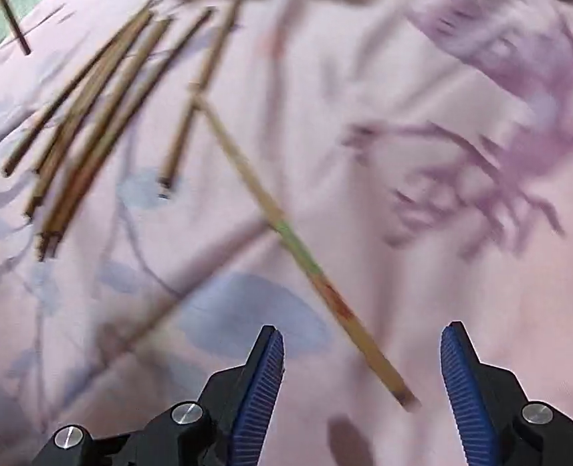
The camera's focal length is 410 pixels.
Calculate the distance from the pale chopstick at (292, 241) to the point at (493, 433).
approximately 11.7 cm
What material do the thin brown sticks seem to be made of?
wood
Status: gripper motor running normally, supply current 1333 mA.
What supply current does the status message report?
1333 mA
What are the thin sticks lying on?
a pale, flower-patterned cloth
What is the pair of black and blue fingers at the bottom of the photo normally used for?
They are used to grip and pick up objects.
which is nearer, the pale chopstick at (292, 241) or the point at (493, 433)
the point at (493, 433)
